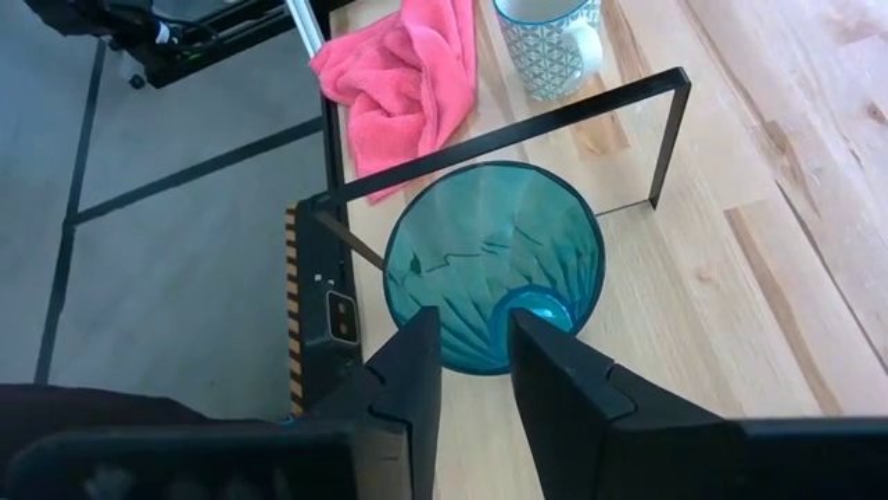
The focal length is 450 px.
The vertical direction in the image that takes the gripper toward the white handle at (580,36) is up.
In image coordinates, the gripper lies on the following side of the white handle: left.
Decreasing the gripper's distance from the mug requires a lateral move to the right.
